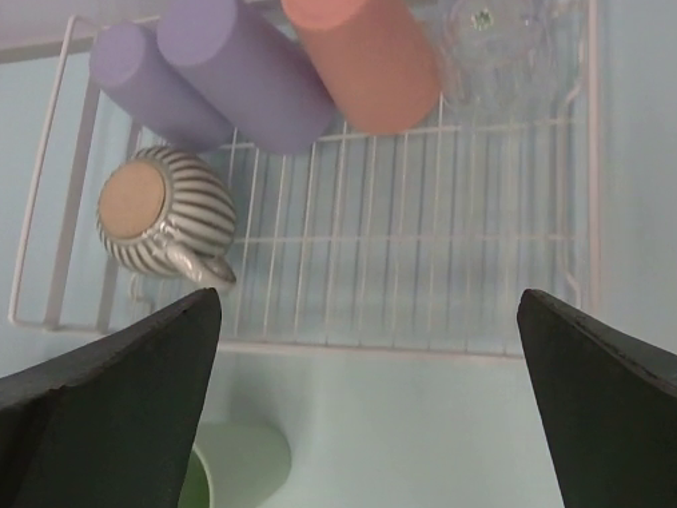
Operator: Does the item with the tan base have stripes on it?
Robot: Yes, it has dark and light stripes.
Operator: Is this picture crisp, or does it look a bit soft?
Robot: A bit soft and hazy
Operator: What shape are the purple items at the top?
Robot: Roughly cylindrical
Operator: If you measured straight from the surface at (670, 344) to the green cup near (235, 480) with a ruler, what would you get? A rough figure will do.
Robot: 30 cm
